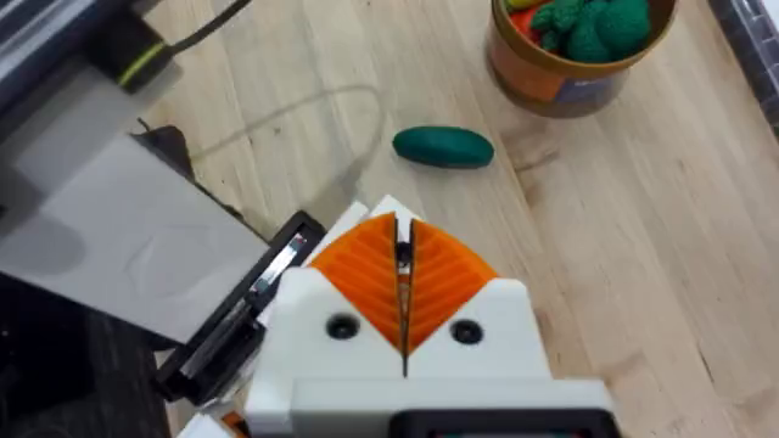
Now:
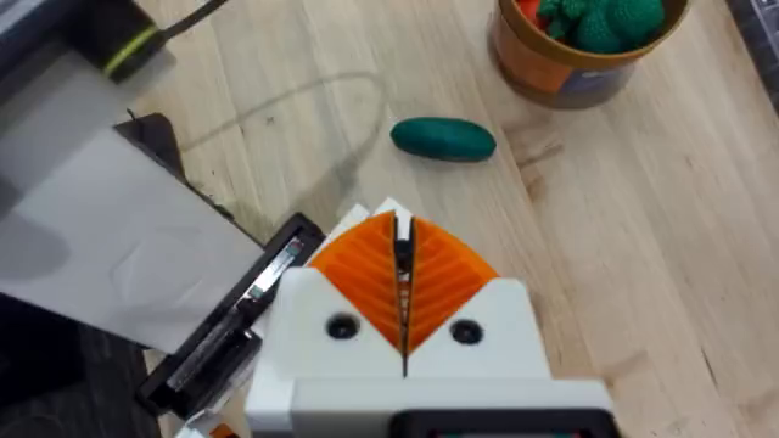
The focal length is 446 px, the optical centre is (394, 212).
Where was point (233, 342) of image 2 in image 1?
[241, 333]
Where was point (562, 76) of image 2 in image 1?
[556, 85]
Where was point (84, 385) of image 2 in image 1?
[93, 397]
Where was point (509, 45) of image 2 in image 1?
[504, 57]
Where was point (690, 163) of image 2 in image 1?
[683, 168]
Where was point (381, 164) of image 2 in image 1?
[383, 172]
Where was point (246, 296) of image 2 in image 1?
[252, 289]
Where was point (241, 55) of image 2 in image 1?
[250, 70]
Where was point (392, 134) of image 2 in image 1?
[394, 143]
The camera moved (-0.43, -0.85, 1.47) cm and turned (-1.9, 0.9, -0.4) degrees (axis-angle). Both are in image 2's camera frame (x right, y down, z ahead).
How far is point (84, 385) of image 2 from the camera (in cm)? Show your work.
In image 1: (93, 397)
Lens distortion: small
With the camera's turn undone = (93, 397) rotated by (1.9, -0.9, 0.4) degrees = (85, 380)
Parallax in y = 380 - 385 = -5 px, too small to triangulate
Depth by eye ≈ 132.2 cm
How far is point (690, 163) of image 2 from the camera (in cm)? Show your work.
In image 1: (683, 168)
Lens distortion: small
With the camera's turn undone = (683, 168) rotated by (1.9, -0.9, 0.4) degrees = (675, 156)
Parallax in x = 675 - 690 = -15 px
Pixels from centre = 675 - 394 = 281 px
Depth = (focal length × move right - pixels from centre × move ahead) / parallax = (446 × (-0.43) - 281 × 1.47) / (-15) = (-191.78 - 413.07) / (-15) = -604.85 / (-15) = 40.3 cm
